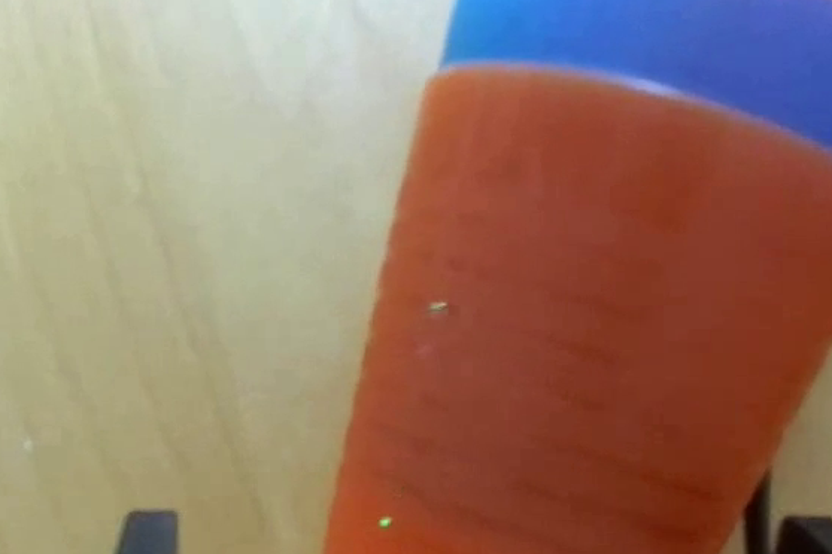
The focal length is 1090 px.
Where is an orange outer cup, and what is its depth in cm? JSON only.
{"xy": [638, 240], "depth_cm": 14.3}
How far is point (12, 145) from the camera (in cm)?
22.4
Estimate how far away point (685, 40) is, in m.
0.136
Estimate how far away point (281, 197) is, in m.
0.220
